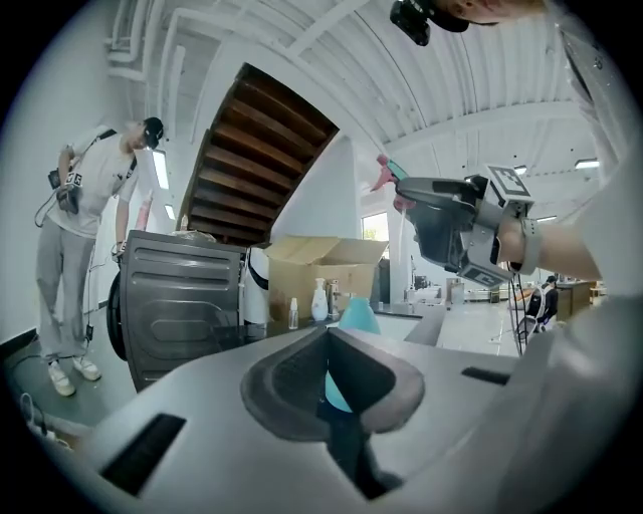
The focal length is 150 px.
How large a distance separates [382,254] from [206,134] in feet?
7.406

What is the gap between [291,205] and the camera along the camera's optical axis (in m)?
2.167

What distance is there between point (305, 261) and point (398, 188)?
0.588 meters

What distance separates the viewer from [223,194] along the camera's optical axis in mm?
1669

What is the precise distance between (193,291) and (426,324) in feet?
2.967

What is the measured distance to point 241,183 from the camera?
64.60 inches

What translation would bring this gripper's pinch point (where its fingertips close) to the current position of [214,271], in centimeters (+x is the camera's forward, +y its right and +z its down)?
(45.3, -47.3, 1.6)

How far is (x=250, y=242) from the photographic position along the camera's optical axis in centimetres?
233.5

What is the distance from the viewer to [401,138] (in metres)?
1.619

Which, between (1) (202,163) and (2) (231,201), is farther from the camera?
(2) (231,201)

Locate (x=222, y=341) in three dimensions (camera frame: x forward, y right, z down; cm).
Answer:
(30.9, -25.4, 21.8)

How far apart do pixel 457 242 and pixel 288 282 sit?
0.751 metres

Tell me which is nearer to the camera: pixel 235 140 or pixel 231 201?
pixel 235 140

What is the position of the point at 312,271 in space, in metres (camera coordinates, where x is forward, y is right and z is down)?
(0.690, -0.049, 0.075)

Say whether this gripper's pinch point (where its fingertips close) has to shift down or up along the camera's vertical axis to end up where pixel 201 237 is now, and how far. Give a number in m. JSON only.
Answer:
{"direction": "up", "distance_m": 0.221}

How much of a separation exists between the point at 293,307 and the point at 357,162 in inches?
64.47

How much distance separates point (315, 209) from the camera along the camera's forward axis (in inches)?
69.99

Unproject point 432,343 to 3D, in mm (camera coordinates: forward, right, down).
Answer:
(300, 273, 223)

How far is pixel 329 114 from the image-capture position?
1.211m

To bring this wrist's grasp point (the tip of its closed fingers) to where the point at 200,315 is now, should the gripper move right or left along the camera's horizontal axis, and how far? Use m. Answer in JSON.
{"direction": "left", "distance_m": 0.514}

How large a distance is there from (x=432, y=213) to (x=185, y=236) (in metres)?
1.682

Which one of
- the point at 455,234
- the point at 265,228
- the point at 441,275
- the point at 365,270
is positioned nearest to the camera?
the point at 455,234

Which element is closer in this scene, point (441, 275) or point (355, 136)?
point (355, 136)

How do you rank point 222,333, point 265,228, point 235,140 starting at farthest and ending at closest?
point 265,228 → point 235,140 → point 222,333

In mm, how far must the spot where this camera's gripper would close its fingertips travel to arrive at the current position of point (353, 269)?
744

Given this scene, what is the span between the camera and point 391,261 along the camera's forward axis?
6.216 feet

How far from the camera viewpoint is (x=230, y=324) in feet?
1.926
